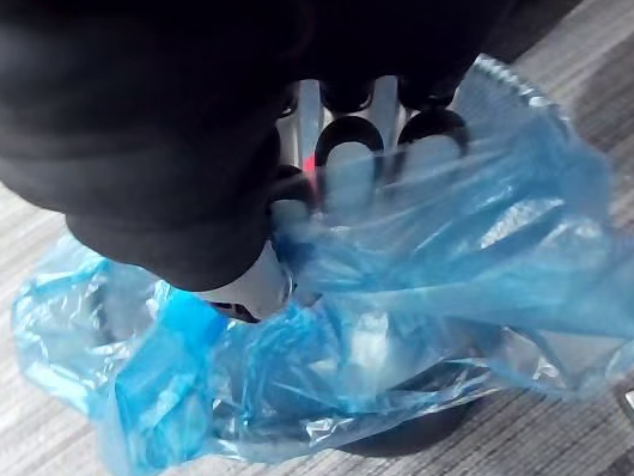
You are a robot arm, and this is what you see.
The estimated depth of point (327, 7) from the camera is 62 mm.
The camera is separated from point (134, 273) by 138 mm.
The nearer to the camera, of point (564, 48) and point (55, 160), is point (55, 160).
